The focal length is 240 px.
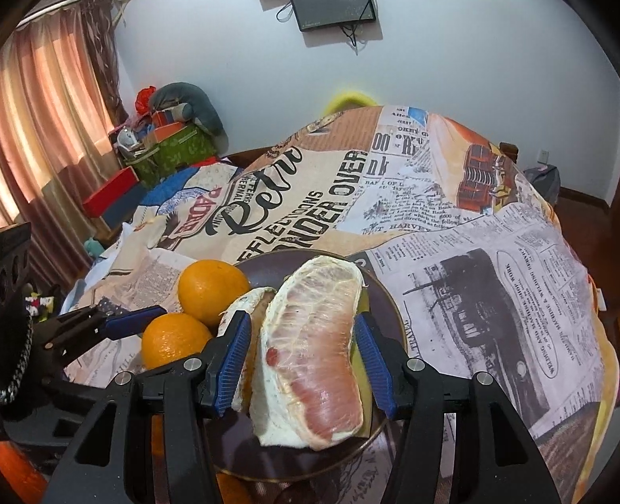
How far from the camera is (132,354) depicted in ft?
0.61

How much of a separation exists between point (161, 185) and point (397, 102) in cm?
125.2

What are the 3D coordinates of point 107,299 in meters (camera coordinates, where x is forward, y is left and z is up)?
(0.277, 0.312, -0.072)

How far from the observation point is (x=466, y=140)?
15.71 inches

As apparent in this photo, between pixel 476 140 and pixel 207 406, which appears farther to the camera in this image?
pixel 476 140

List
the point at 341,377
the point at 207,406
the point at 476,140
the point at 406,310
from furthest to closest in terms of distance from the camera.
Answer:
the point at 476,140 > the point at 406,310 > the point at 341,377 > the point at 207,406

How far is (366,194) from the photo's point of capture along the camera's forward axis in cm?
35.3

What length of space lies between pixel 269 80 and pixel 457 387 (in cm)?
156.9

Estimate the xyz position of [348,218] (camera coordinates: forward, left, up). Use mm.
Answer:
(315, -50, 44)

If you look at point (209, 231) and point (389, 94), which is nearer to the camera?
point (209, 231)

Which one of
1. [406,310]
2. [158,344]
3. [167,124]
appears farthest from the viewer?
[167,124]

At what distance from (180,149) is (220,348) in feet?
5.22

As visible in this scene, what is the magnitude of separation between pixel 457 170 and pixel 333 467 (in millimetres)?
419

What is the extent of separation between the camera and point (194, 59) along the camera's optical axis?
3.655 ft

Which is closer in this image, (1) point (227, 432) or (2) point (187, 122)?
(1) point (227, 432)

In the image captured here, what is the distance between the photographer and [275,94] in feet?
4.07

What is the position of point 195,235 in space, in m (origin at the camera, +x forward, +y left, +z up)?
(0.307, 0.154, 0.023)

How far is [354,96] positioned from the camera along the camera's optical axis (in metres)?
1.14

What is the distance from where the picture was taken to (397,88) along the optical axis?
40.88 inches

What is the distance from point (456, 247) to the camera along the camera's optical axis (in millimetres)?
209

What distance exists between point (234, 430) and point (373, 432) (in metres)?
0.10

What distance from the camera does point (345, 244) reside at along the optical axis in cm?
26.1

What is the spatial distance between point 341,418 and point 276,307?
0.07 m
